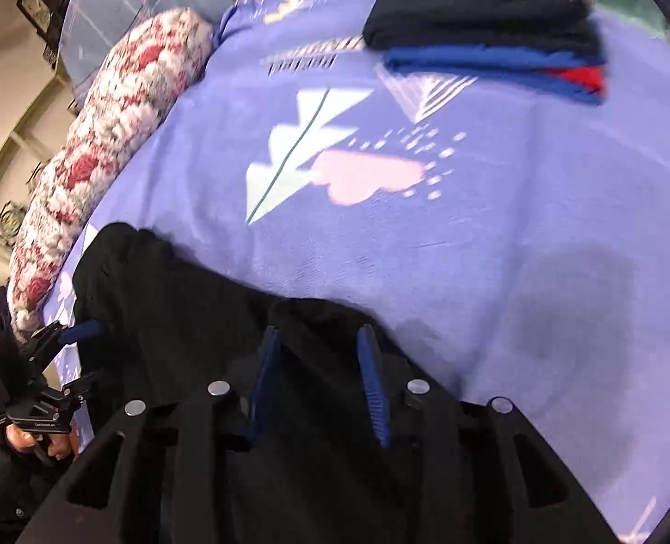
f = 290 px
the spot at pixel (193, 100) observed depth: 40.3 cm
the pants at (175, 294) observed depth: 18.4 cm
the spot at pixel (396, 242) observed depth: 17.7 cm
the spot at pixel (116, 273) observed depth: 21.2 cm
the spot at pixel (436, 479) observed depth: 4.5 cm
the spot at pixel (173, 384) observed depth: 15.9 cm
